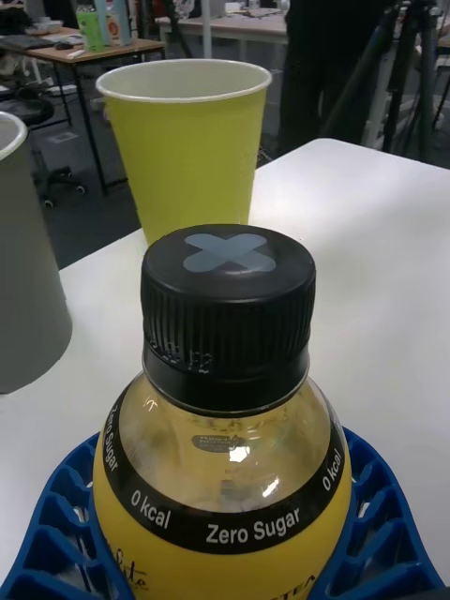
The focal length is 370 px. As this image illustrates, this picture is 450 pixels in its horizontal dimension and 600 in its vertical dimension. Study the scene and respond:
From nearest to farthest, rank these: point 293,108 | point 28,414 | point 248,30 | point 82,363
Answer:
point 28,414, point 82,363, point 293,108, point 248,30

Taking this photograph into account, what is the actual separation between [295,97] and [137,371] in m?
2.133

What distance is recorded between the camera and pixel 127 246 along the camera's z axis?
1.903ft

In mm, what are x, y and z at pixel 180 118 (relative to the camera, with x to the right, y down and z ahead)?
(-44, -188, 376)

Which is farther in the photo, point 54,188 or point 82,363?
point 54,188

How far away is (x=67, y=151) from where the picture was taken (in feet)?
9.200

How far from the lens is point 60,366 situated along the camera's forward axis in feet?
1.339

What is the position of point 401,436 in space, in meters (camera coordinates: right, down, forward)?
(0.167, 0.126, 0.342)

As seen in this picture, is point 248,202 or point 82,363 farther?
point 248,202

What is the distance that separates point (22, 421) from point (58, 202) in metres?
2.149

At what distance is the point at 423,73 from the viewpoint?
117.1 cm

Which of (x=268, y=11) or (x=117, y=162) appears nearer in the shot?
(x=117, y=162)

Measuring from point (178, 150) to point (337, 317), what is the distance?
0.271m

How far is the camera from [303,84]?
2004 mm

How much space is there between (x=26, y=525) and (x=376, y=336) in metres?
0.392

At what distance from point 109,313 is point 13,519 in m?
0.239

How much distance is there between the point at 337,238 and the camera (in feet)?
1.926

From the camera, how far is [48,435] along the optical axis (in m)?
0.348

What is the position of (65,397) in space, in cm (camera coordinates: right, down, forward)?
(-16.3, 9.8, 37.9)

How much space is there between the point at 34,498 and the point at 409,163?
880mm

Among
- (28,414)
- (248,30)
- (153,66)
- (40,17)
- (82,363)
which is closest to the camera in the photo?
(28,414)

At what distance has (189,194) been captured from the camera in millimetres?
448

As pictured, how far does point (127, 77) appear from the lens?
485mm
